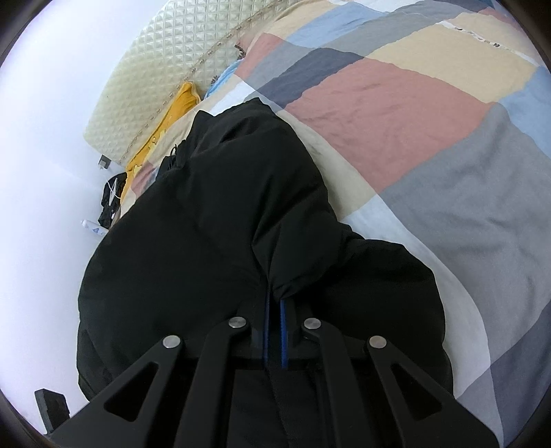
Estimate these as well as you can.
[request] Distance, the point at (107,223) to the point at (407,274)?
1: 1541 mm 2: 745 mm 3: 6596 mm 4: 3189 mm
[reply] 1
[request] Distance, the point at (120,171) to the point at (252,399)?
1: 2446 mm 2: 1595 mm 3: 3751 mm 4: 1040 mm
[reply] 2
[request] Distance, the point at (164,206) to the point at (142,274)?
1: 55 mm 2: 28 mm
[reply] 1
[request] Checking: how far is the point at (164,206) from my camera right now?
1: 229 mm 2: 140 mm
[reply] 2
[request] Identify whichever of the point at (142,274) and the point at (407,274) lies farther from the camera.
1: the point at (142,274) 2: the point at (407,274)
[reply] 1
